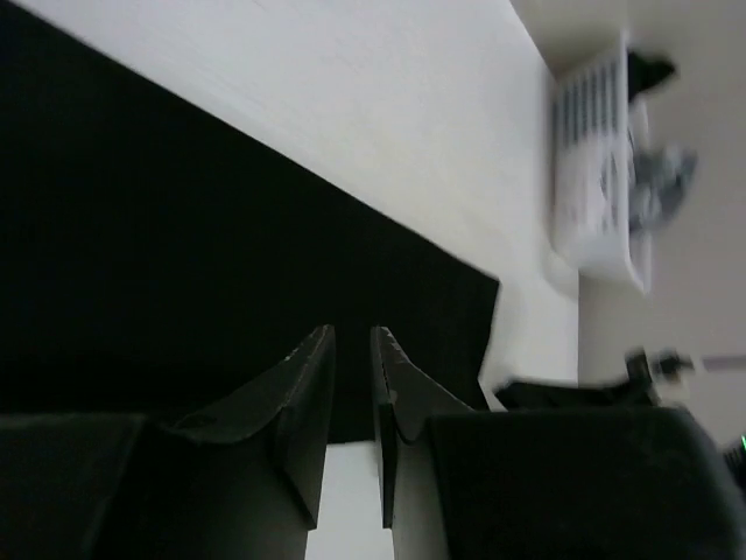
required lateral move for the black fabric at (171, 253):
left
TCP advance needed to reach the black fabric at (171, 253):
6.4 centimetres
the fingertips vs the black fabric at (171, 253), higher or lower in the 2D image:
lower
